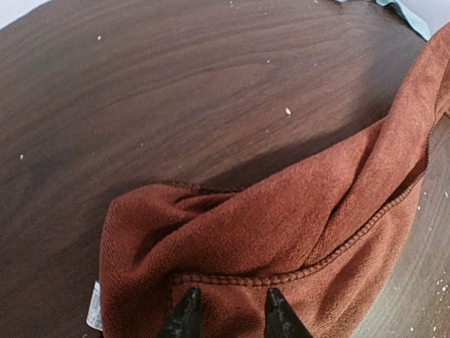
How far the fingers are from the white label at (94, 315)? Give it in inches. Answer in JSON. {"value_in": 3}
